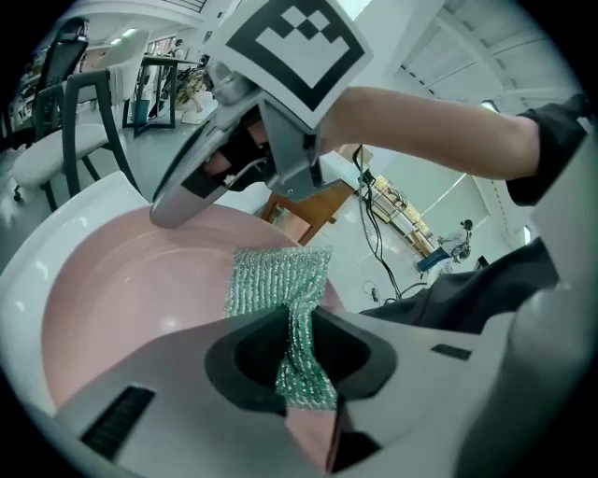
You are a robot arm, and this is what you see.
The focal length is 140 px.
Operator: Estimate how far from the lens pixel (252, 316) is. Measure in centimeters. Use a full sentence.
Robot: Pixel (252, 316) sits 8.5cm from the camera.
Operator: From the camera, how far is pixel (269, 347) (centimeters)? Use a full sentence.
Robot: The camera is separated from pixel (269, 347) by 7.6cm.
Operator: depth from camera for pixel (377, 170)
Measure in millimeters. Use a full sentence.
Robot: Measured from the camera, pixel (377, 170) is 2711mm away.
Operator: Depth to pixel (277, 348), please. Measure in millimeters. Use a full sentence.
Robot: Pixel (277, 348) has a depth from the camera of 84mm.
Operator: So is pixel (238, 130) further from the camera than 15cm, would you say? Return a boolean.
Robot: false
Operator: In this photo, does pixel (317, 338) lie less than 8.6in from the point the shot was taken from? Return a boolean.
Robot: true
